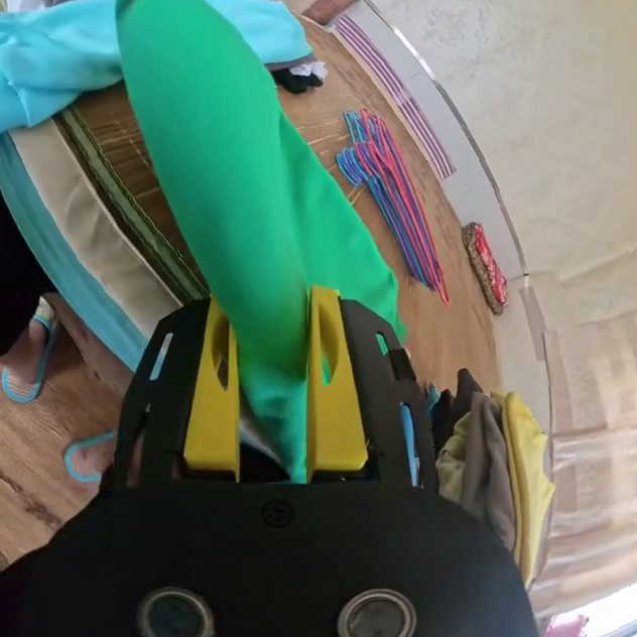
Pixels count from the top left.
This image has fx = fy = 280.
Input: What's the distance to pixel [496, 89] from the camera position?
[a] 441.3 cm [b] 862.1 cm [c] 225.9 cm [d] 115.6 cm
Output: d
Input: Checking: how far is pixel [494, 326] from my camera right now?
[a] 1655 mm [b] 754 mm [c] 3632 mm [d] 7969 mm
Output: a
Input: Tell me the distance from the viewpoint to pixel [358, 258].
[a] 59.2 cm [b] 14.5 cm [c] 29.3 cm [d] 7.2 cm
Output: c
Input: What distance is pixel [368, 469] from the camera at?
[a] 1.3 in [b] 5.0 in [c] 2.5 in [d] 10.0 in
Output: c
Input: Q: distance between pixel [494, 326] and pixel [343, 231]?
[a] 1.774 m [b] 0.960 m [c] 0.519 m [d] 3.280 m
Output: a
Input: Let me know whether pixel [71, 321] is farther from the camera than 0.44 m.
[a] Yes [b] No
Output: b
